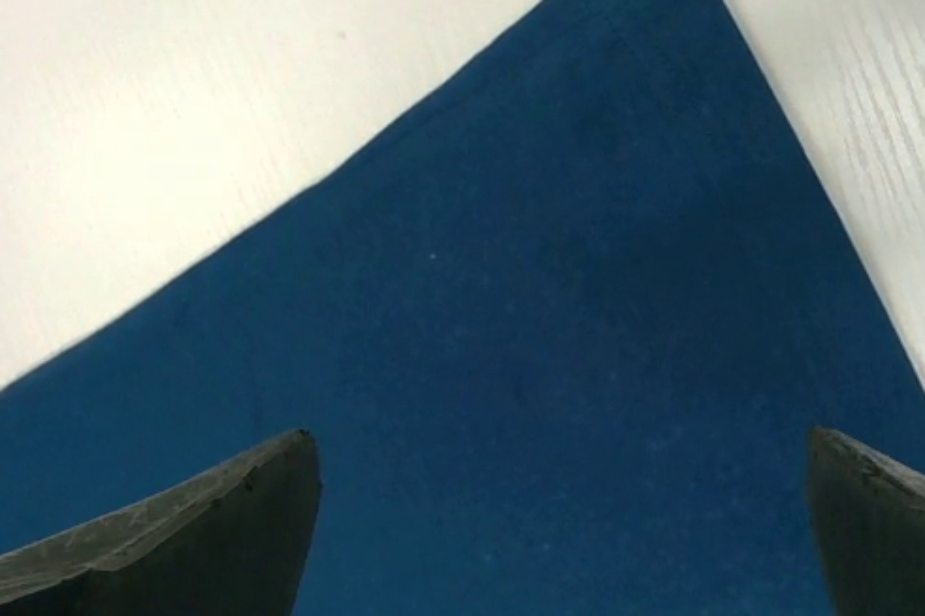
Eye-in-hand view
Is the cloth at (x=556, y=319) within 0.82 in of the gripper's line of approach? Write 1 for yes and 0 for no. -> 0
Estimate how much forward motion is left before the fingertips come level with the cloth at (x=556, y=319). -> That'd be 2.9 in.
